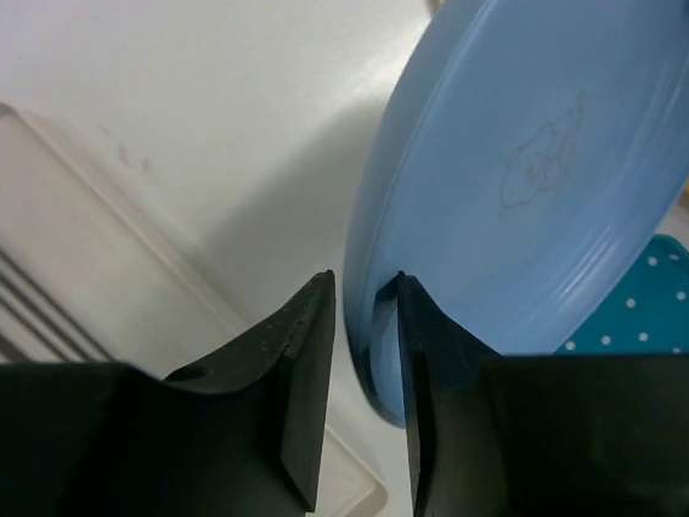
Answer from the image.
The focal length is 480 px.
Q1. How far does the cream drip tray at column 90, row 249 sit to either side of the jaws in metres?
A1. left 0.194

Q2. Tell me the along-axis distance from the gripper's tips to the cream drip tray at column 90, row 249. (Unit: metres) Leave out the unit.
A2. 0.114

